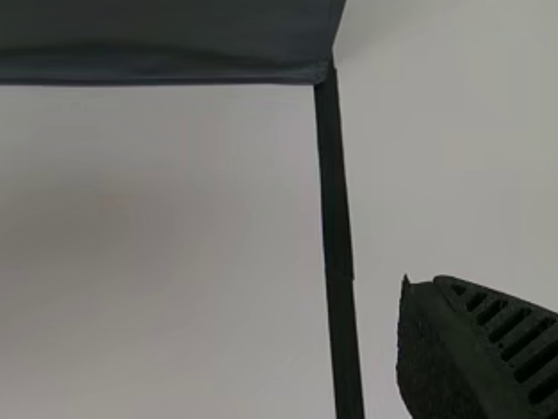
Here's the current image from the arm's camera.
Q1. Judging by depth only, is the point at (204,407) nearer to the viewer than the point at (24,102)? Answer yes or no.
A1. Yes

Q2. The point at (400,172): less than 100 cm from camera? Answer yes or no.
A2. Yes

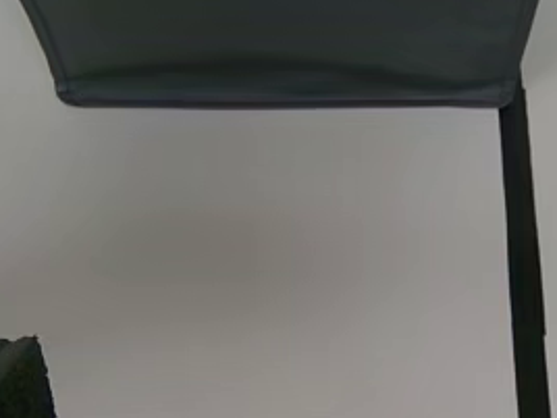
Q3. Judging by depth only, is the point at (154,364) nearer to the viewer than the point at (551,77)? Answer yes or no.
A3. Yes

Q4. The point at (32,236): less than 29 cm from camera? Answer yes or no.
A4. No

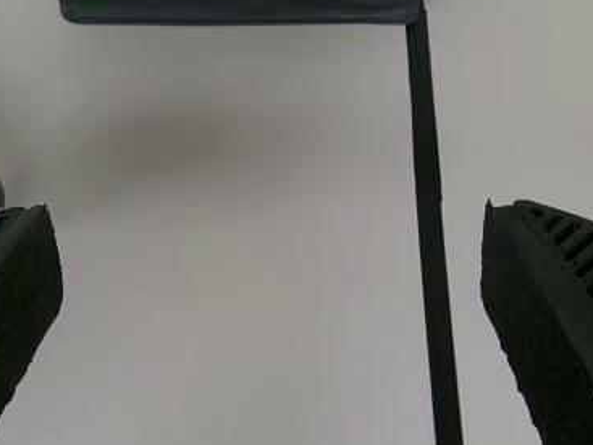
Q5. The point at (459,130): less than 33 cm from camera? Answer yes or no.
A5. No

